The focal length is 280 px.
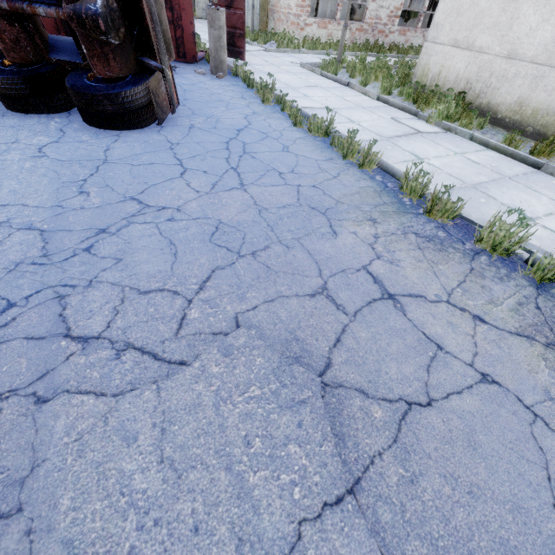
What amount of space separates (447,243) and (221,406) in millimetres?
3003

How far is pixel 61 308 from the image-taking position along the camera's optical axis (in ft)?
6.95

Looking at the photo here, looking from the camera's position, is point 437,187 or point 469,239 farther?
point 437,187

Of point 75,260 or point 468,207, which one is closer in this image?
point 75,260

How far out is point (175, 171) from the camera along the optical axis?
3.81 meters

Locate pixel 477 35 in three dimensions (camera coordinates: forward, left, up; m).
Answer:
(6.86, -4.94, 5.99)

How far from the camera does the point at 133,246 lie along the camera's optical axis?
267 cm

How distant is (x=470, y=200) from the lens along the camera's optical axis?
4000 millimetres

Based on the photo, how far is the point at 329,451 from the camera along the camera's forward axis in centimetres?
154

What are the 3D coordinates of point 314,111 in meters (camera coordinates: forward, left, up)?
(6.47, -0.86, 3.87)

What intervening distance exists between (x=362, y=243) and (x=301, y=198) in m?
1.06

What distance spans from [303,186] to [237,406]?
3057mm

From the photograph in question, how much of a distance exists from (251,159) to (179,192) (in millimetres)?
1420

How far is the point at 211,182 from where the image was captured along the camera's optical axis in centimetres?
369

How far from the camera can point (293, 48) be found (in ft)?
43.3

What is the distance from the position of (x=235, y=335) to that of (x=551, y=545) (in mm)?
2014

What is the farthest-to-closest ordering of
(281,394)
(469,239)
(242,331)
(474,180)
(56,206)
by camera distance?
(474,180) → (469,239) → (56,206) → (242,331) → (281,394)

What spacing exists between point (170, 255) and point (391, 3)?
71.5ft

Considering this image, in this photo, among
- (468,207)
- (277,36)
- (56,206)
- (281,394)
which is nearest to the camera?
(281,394)

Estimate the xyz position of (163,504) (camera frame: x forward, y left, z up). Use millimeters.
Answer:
(1352, 555, -1104)

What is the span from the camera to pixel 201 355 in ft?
6.06

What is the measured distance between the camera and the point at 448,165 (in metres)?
4.89

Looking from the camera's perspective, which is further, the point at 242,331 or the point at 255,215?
the point at 255,215
